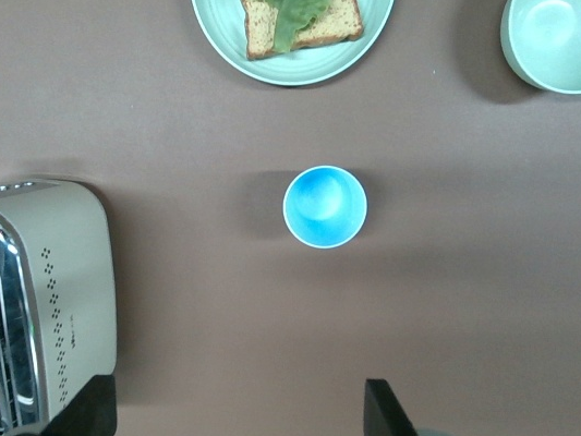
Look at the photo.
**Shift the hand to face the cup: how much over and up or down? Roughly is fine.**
right: 7 cm / up: 8 cm

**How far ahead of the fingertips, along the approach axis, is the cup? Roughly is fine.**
roughly 31 cm

